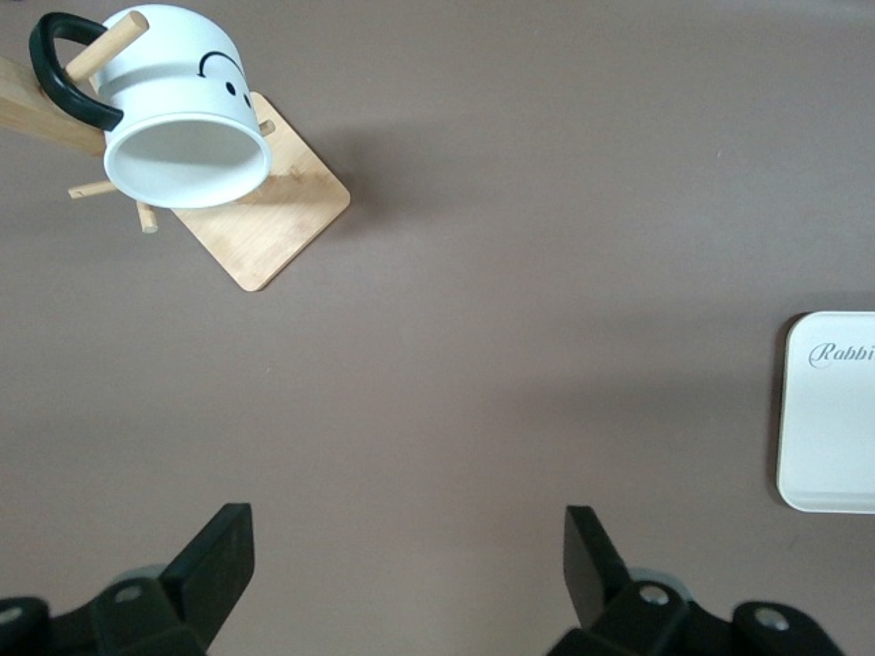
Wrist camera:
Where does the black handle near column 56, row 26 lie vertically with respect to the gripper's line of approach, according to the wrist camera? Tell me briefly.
21.8 cm up.

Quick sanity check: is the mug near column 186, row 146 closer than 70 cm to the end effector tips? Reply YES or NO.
YES.

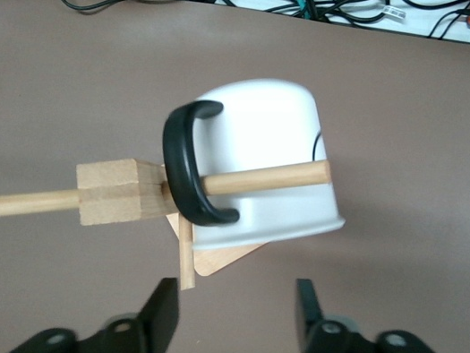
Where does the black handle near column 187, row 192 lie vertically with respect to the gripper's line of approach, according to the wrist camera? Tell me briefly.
5.5 cm up.

